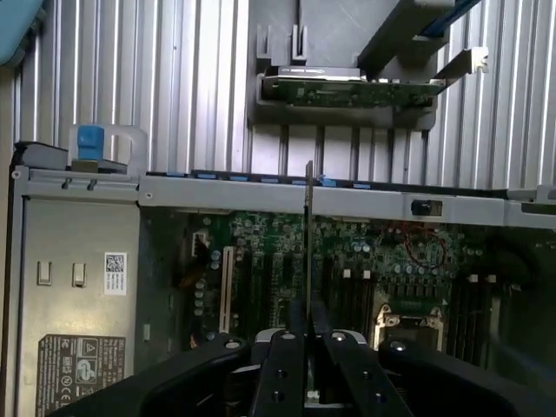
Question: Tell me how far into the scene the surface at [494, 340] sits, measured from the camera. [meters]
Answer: 0.37 m

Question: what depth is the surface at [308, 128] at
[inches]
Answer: 15 in

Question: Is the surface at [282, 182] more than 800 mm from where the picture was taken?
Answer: Nope

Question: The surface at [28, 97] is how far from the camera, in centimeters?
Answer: 35 cm

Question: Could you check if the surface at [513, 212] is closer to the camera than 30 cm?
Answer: Yep

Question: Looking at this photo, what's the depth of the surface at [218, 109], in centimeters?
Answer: 37 cm

